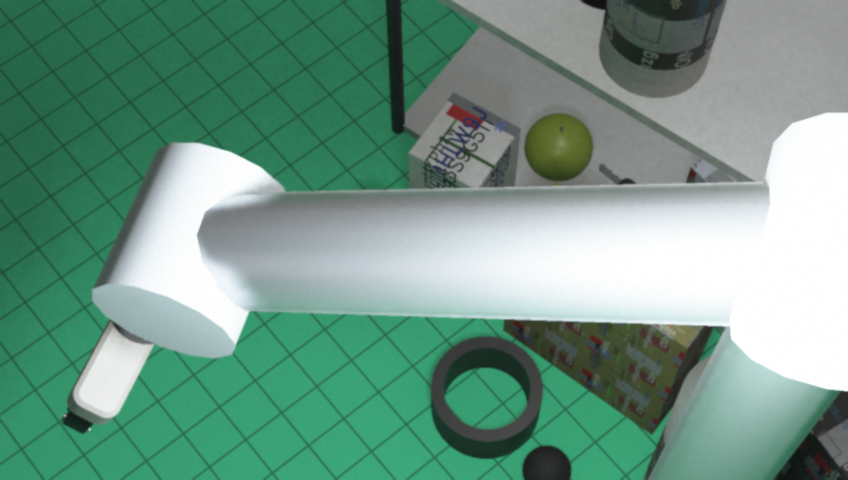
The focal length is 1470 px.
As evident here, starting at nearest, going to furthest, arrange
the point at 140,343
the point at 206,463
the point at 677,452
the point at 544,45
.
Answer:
the point at 677,452 → the point at 140,343 → the point at 544,45 → the point at 206,463

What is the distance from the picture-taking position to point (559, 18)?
120.0cm

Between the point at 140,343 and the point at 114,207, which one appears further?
the point at 114,207

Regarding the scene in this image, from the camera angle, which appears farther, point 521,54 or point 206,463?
point 521,54

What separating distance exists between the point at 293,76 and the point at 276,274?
2.654 ft

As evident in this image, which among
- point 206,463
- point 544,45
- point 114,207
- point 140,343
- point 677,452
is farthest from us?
point 114,207

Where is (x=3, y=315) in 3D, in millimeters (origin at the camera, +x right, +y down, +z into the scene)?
(-392, 70, 1372)

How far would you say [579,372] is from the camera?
4.320ft

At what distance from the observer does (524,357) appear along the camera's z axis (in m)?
1.299

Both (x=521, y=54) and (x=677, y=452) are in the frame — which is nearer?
(x=677, y=452)

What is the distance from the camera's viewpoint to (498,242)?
2.097 feet

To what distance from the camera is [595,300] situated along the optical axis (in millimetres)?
623

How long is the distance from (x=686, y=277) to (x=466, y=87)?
89.0cm

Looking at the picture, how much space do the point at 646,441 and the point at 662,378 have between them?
12.6cm

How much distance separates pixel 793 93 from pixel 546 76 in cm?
35.3

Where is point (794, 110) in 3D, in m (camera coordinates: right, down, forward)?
(0.292, -0.102, 1.160)

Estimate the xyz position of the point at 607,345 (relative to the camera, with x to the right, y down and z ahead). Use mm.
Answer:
(153, 88, 1231)

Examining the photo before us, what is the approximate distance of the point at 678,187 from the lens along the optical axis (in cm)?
61.5

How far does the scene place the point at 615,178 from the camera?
4.648 ft

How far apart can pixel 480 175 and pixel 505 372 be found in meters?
0.217

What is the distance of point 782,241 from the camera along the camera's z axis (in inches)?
22.24

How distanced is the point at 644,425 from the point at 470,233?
0.707 m

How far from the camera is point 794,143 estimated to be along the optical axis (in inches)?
23.21
